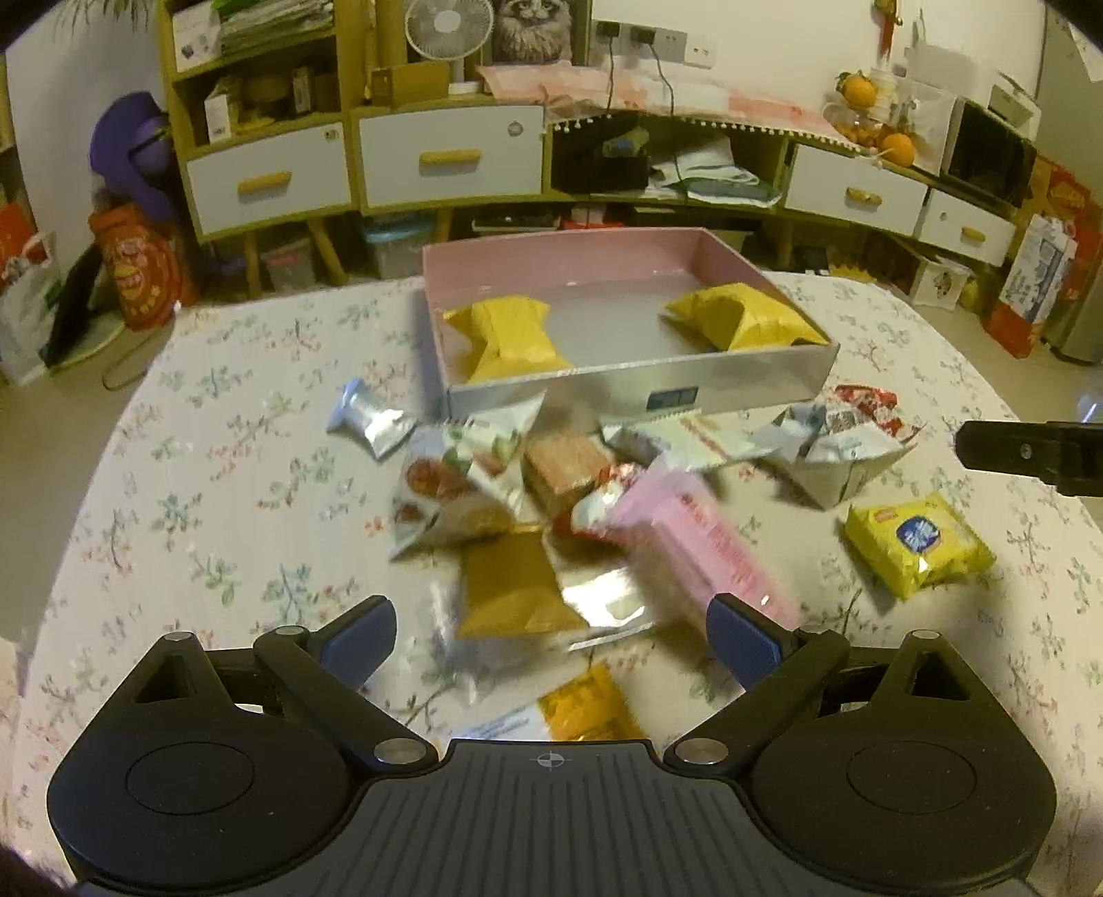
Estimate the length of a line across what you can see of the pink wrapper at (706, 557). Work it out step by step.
Real size ≈ 4.0 cm
Edge pixels: (656, 595), (737, 535)
Size in pixels = √((737 − 656)² + (595 − 535)²) = 101 px
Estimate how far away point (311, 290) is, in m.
1.054
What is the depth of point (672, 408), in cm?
29.2
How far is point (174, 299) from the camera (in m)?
0.974
